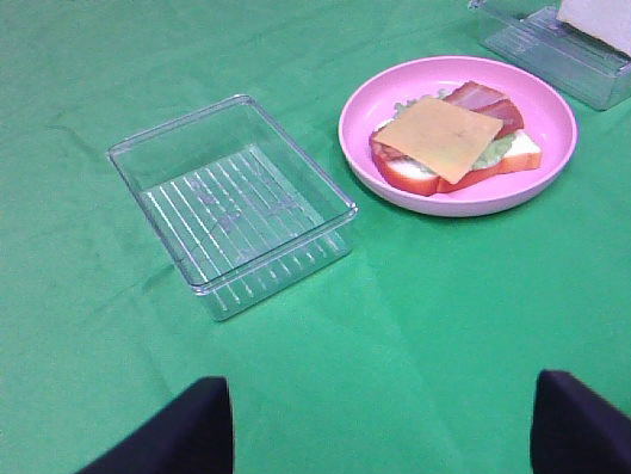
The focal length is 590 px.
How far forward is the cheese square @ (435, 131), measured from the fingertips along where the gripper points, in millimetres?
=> about 421 mm
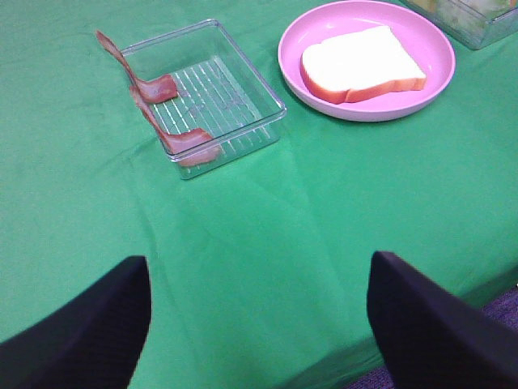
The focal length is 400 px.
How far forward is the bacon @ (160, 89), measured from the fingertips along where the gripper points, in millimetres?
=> about 411 mm
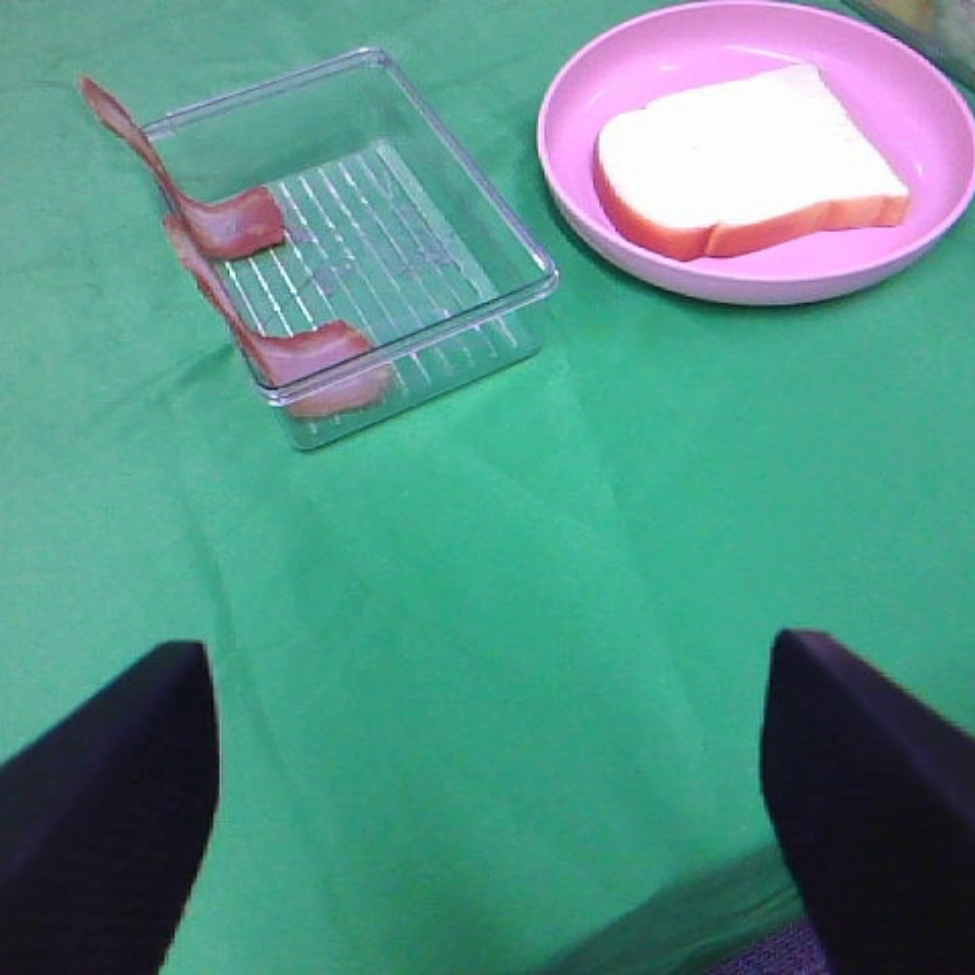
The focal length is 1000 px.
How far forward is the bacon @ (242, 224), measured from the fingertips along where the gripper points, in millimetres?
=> about 411 mm
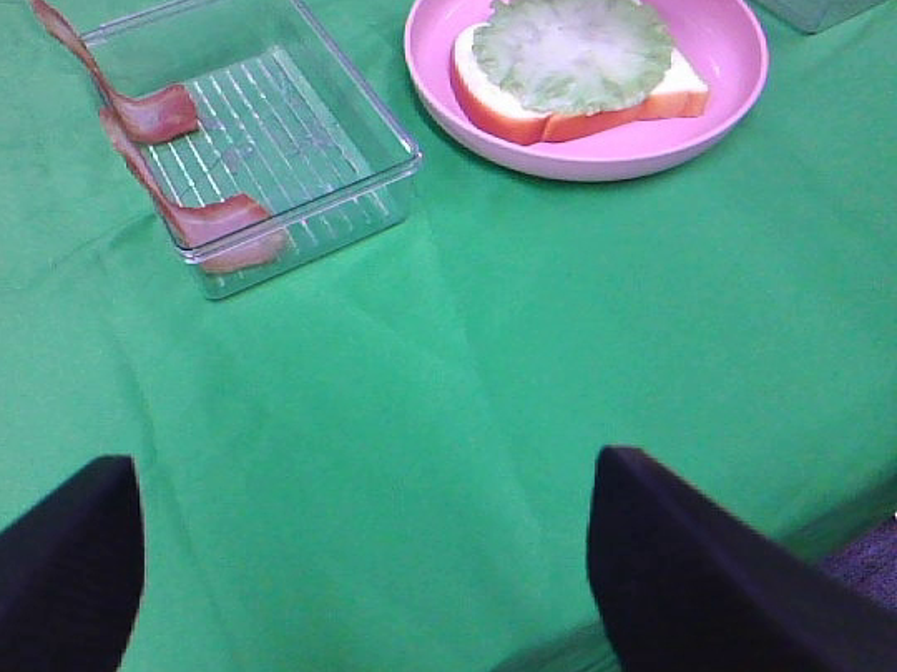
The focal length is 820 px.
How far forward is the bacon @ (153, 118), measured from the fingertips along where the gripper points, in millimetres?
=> about 408 mm
